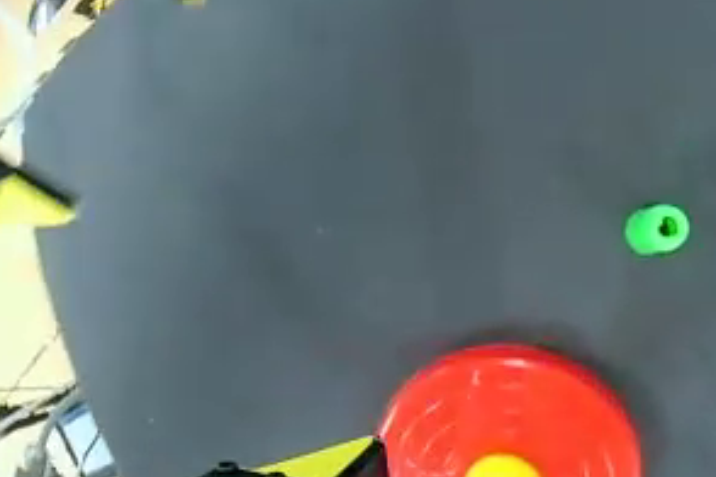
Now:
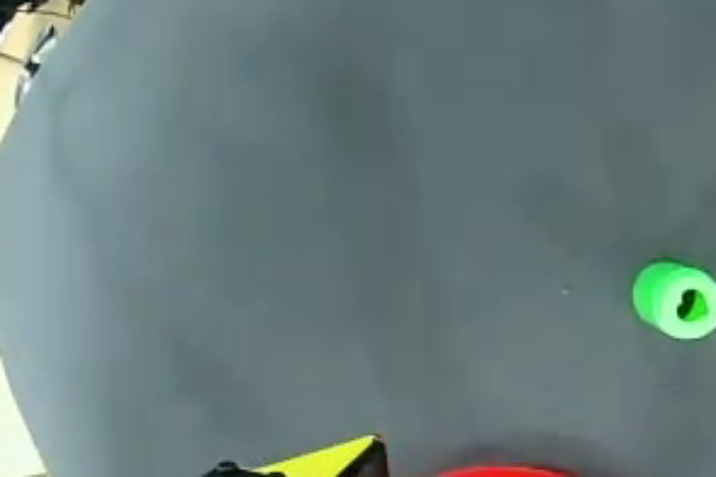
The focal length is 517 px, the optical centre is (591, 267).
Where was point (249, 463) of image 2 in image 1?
[299, 333]
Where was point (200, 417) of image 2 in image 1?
[260, 292]
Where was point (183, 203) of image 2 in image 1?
[280, 117]
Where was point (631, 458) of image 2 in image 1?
[610, 348]
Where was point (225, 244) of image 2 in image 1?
[315, 153]
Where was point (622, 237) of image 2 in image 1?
[623, 187]
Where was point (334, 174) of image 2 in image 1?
[420, 113]
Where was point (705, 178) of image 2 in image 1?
[685, 156]
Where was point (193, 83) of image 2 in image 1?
[300, 24]
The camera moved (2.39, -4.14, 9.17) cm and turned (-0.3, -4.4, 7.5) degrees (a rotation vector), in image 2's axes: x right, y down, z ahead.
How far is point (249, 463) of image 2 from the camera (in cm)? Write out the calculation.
Match in image 1: (299, 333)
Lens distortion: too large to triangulate
Depth by eye ≈ 21.6 cm
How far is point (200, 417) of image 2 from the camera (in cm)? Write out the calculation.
Match in image 1: (260, 292)
Lens distortion: too large to triangulate
Depth by eye ≈ 21.6 cm
